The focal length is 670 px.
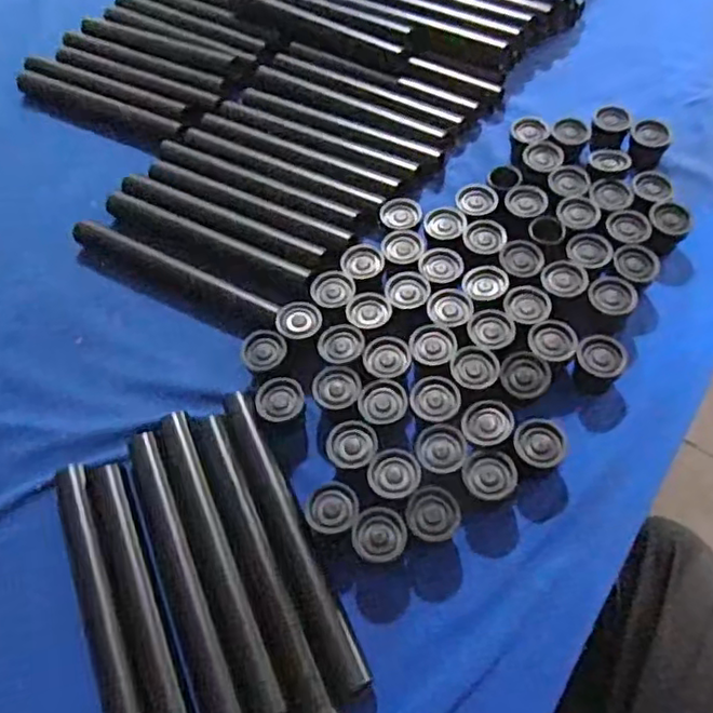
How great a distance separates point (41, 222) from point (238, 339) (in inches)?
9.96

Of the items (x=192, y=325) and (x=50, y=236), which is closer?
(x=192, y=325)

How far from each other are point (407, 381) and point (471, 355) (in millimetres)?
51

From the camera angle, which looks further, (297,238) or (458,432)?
(297,238)

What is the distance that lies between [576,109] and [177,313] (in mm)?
436

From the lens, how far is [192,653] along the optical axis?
1.360ft

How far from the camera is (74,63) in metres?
0.724

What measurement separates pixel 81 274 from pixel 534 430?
16.22 inches

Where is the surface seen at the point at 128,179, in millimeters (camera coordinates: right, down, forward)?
(-217, -168, 632)

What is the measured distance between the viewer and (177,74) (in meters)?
0.701

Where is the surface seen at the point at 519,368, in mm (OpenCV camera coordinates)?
(118, 9, 483)

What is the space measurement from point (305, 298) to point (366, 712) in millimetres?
296

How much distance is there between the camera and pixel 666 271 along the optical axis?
21.77 inches

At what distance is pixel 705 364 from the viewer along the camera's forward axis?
50.2 cm

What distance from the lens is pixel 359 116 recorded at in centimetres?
65.4

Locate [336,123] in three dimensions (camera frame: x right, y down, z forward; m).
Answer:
(-0.019, -0.227, 0.649)

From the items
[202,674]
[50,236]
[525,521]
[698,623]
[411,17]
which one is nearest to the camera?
[202,674]

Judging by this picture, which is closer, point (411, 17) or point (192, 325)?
point (192, 325)

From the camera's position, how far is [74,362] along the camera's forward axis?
21.97 inches

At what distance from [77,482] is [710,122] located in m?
0.636

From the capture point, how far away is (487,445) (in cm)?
45.5

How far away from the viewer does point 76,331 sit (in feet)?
1.880

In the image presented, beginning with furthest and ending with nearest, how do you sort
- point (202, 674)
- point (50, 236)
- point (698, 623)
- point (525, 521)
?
point (50, 236)
point (698, 623)
point (525, 521)
point (202, 674)
